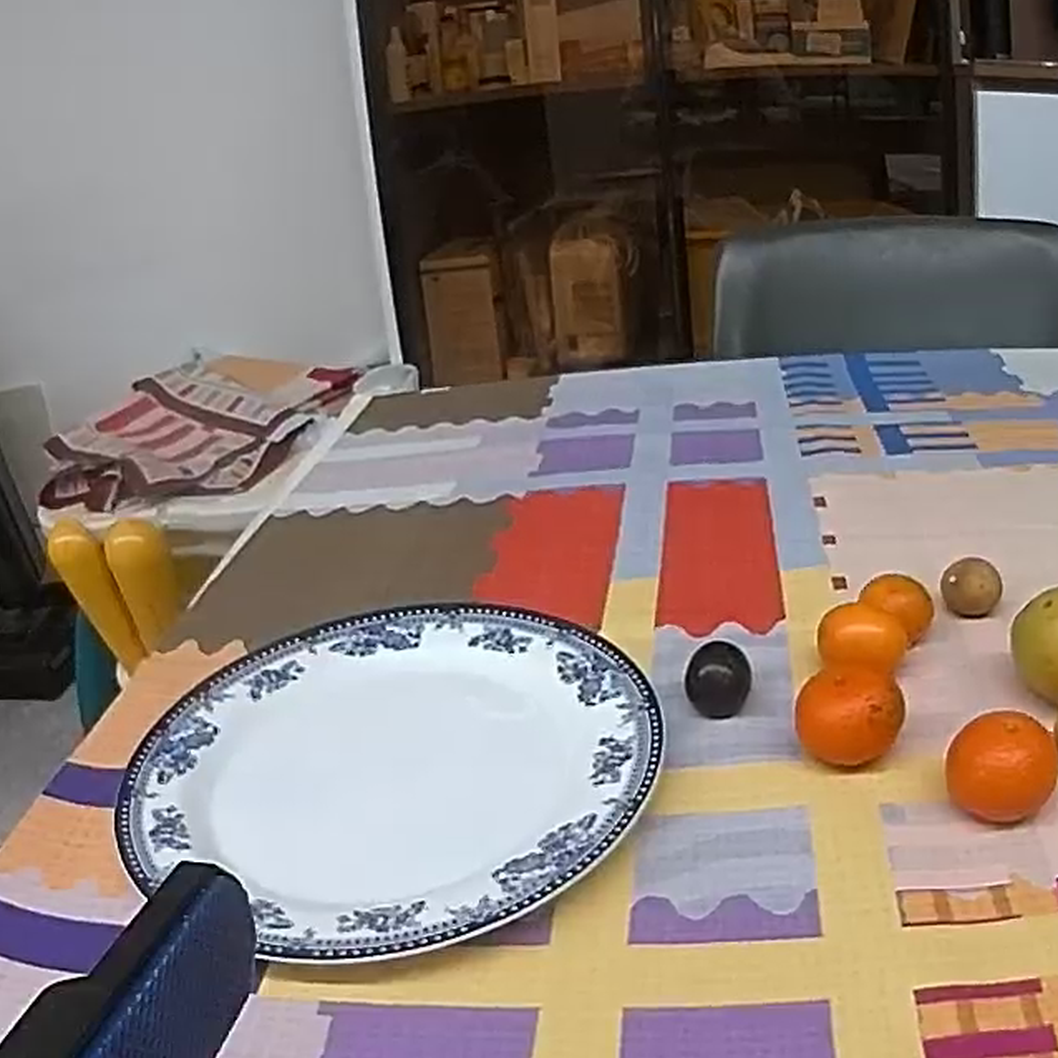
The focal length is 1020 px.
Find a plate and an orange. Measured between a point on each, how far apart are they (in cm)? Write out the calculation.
Plate: at (403, 776), depth: about 38.9 cm
Orange: at (1002, 770), depth: about 33.5 cm
Offset across the image: about 22.0 cm
Depth offset = 38.9 - 33.5 = 5.4 cm
Total distance = sqrt(offset across the image^2 + depth offset^2) = sqrt(22.0^2 + 5.4^2) = 22.7 cm
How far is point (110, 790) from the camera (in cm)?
38.8
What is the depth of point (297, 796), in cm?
37.8
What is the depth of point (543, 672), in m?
0.441
